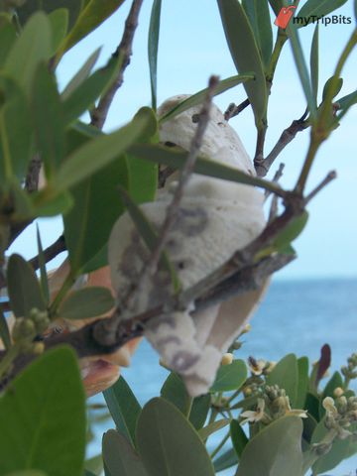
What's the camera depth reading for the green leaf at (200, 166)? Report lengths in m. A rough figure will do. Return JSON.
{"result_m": 0.55}
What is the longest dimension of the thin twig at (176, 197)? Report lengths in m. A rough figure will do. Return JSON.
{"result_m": 0.11}
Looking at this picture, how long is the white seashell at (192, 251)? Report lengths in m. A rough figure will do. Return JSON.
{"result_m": 0.14}
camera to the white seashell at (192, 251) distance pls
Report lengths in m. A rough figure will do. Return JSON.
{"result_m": 0.56}
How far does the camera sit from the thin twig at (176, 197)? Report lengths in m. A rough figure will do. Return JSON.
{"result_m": 0.52}
